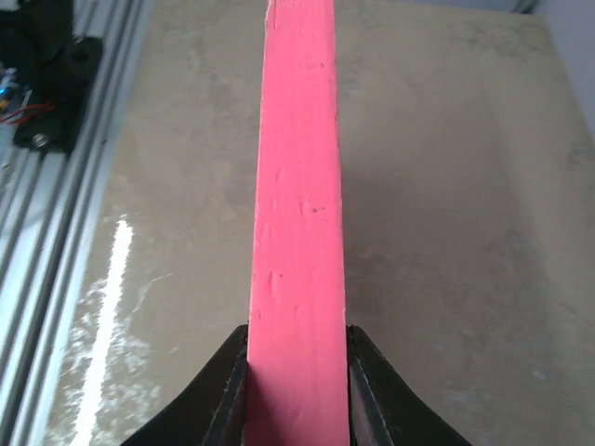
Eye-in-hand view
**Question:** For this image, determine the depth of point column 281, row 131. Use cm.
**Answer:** 10.6 cm.

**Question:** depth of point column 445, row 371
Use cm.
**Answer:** 39.2 cm.

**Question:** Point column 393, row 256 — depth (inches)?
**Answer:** 17.4 in.

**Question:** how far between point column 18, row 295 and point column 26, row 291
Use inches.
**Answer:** 0.3 in.

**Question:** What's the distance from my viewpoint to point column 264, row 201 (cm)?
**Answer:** 9.6 cm.

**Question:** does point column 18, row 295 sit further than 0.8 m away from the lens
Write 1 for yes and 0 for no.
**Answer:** 0

